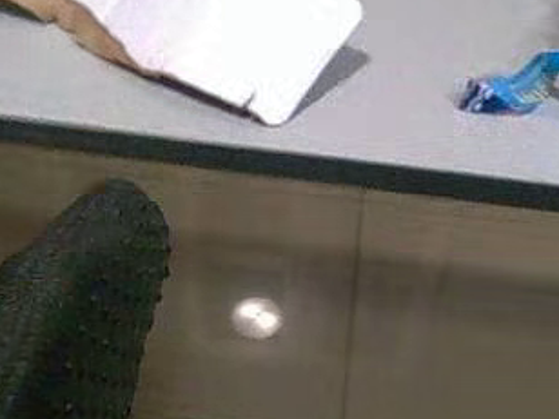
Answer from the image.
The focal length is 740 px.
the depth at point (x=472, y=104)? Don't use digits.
thirty-nine centimetres
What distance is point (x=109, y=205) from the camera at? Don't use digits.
nine centimetres
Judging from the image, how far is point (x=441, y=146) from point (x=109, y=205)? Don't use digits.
twenty-eight centimetres
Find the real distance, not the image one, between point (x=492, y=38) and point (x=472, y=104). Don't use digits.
nine centimetres
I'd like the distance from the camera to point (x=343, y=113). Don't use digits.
thirty-eight centimetres
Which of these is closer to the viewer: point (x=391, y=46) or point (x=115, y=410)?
point (x=115, y=410)
